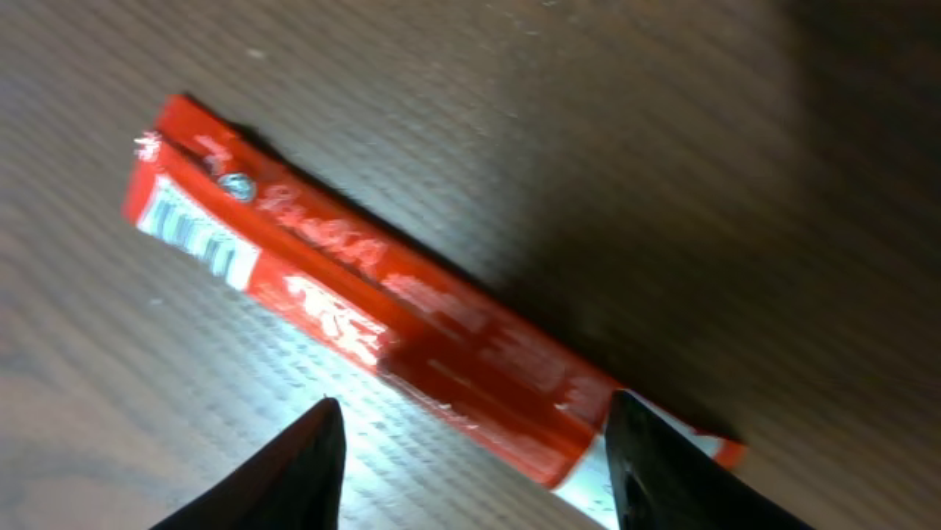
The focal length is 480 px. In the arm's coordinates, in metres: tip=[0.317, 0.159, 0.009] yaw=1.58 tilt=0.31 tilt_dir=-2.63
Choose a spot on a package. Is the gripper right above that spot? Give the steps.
Package: pixel (291, 245)
Spot straight below the gripper: (471, 417)
Offset right in the image: about -0.042 m
Offset up in the image: about 0.036 m
Image right, in the arm's axes = (cos(yaw), sin(yaw)) = (cos(1.58), sin(1.58)) = (-0.009, 1.000)
Image up, in the arm's axes = (-sin(yaw), cos(yaw)) = (-1.000, -0.009)
Move = offset right * image right + offset up * image up = -0.042 * (-0.009, 1.000) + 0.036 * (-1.000, -0.009) = (-0.036, -0.042) m
New position = tip + move = (0.317, 0.159) + (-0.036, -0.042) = (0.281, 0.117) m
Length of the move = sqrt((-0.036)^2 + (-0.042)^2) = 0.055 m
Lined up (within 0.02 m)? 0.055 >= 0.02, so no
